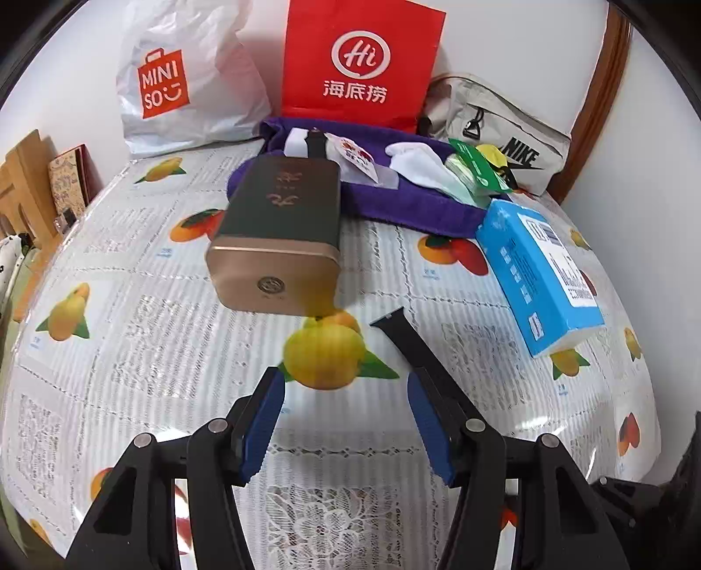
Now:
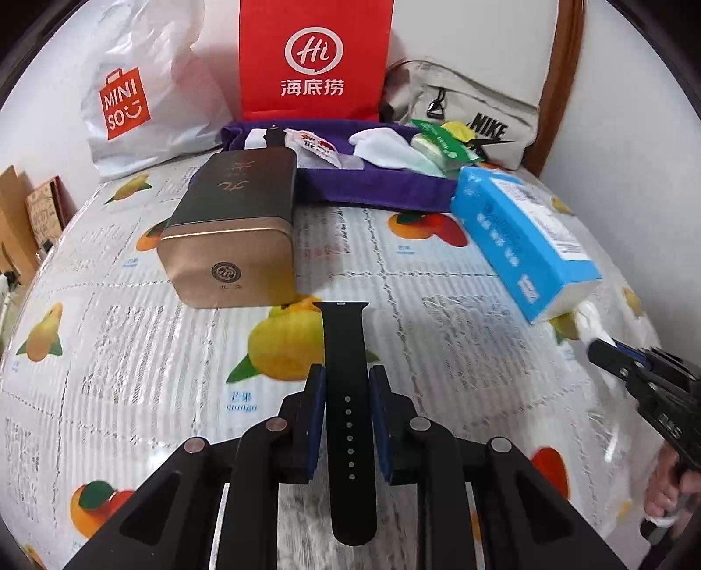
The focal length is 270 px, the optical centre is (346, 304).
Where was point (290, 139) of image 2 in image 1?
[332, 146]
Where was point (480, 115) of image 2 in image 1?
[514, 140]
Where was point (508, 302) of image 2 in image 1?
[515, 335]
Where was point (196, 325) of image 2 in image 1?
[233, 327]
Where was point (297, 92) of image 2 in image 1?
[339, 94]
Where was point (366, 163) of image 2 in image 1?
[401, 178]
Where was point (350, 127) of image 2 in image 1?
[388, 138]
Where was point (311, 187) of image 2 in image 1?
[350, 201]
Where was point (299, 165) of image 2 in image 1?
[341, 178]
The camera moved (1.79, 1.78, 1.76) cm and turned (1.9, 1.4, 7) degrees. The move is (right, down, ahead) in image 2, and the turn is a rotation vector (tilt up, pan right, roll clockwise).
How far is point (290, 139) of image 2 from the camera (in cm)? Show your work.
Match in image 1: (332, 146)
Lens distortion: too large to triangulate
Depth by eye ≈ 25.9 cm
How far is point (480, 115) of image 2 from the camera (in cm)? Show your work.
Match in image 1: (514, 140)
Lens distortion: too large to triangulate
Depth by eye ≈ 35.0 cm
